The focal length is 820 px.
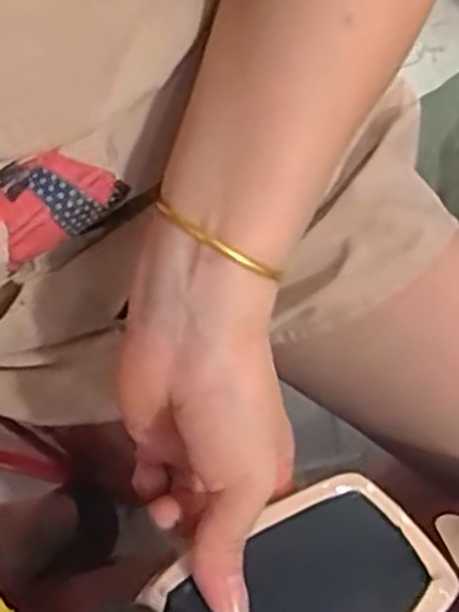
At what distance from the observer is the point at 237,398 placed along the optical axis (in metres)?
0.304

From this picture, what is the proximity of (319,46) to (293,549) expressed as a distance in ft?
0.655

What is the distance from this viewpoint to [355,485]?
35.6 cm

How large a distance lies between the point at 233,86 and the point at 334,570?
199mm

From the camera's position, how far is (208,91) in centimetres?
31.2

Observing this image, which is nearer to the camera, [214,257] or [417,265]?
[214,257]

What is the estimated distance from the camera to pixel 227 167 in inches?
11.97

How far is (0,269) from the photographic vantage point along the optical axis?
33.4 centimetres

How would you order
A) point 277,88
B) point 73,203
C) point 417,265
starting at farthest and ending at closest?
point 417,265, point 73,203, point 277,88

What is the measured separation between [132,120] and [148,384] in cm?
10.7

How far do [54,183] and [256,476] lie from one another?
0.138 meters

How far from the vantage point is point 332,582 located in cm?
33.5

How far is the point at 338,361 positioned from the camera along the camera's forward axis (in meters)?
0.457

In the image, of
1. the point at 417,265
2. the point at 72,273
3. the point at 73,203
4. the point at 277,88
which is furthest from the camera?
the point at 417,265

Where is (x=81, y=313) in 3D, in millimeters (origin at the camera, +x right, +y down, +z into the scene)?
(-75, 4, 414)

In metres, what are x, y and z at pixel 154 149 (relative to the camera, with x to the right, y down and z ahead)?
(-0.032, -0.066, 0.343)

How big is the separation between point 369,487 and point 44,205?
0.597 ft

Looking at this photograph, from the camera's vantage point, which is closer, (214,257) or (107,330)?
(214,257)

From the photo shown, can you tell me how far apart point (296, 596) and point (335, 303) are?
16.2 cm

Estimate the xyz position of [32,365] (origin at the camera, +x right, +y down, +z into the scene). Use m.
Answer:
(-0.110, 0.034, 0.457)

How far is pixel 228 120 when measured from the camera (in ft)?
1.002

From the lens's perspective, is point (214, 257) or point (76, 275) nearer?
point (214, 257)

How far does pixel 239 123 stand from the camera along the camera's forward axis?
0.998 feet
